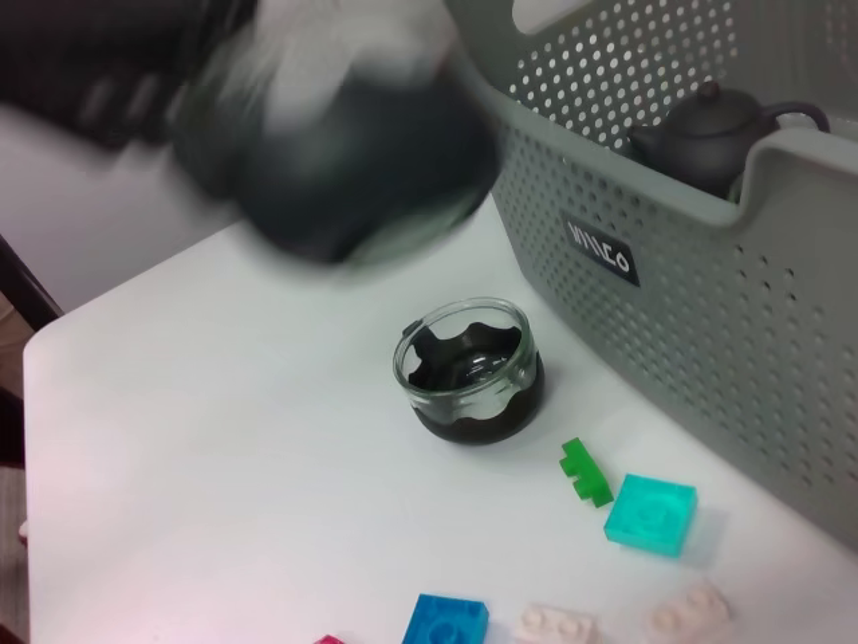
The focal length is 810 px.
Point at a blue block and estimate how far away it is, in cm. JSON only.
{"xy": [650, 517], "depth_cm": 35.8}
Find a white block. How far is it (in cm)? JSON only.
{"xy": [555, 623], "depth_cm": 34.4}
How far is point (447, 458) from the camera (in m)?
0.44
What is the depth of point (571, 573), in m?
0.36
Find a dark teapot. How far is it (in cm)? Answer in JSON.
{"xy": [701, 146], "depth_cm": 48.7}
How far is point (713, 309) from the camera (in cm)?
29.8
